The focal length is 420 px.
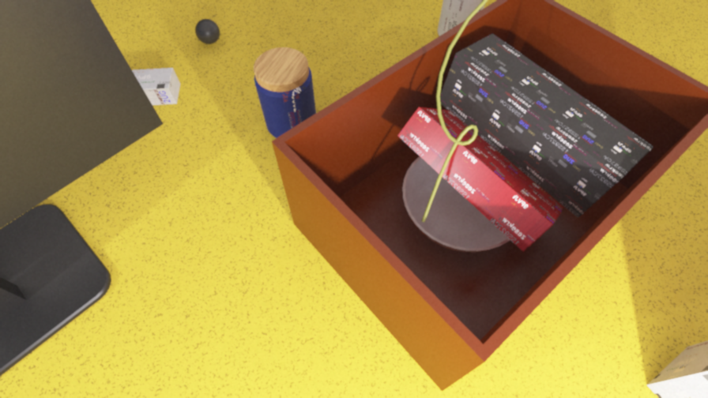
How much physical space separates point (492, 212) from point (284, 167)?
0.209 metres

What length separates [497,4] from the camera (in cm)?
50.3

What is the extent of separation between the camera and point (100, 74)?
1.359 feet

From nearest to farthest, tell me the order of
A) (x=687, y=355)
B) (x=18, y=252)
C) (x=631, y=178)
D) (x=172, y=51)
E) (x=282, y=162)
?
(x=282, y=162)
(x=687, y=355)
(x=18, y=252)
(x=631, y=178)
(x=172, y=51)

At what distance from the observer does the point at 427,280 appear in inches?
19.75

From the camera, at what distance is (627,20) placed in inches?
29.60

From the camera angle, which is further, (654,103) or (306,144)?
(654,103)

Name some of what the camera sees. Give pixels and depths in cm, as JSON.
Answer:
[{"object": "box", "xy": [540, 123], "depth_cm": 42.6}, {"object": "ball", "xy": [207, 31], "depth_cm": 69.1}]

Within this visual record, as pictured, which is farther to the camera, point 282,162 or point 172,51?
point 172,51

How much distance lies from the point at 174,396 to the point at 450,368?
11.28 inches

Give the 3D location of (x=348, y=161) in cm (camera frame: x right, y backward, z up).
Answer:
(-0.6, -51.1, 4.5)

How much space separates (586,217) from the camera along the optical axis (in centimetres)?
54.5

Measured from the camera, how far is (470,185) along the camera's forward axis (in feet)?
1.375

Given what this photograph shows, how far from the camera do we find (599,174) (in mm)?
404

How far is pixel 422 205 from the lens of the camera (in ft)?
1.783

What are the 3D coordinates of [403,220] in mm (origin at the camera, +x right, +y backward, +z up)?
(63, -543, -28)

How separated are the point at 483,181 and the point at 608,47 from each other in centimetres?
23.5

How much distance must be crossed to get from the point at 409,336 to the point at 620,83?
14.96 inches
